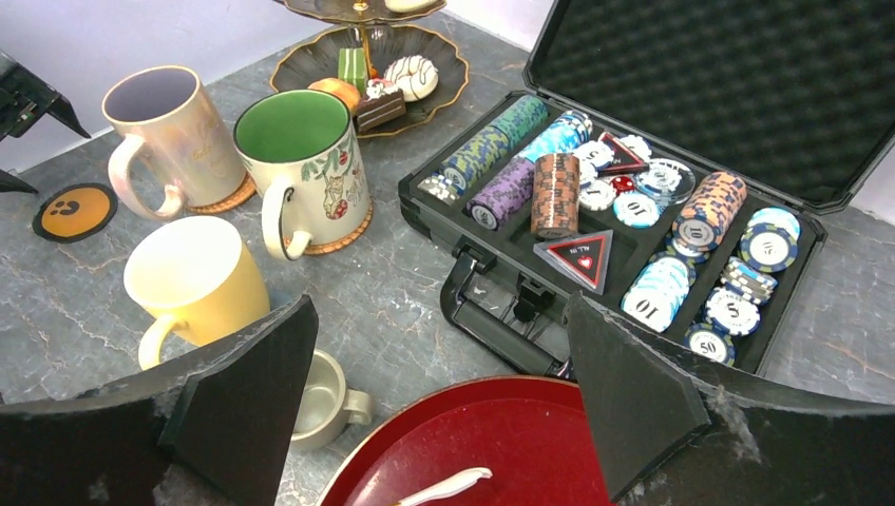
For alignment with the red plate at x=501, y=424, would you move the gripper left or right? Right.
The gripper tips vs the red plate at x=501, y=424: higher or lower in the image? Higher.
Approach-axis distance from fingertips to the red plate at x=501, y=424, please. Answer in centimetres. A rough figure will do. 4 centimetres.
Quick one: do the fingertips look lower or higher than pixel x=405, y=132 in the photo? Lower.
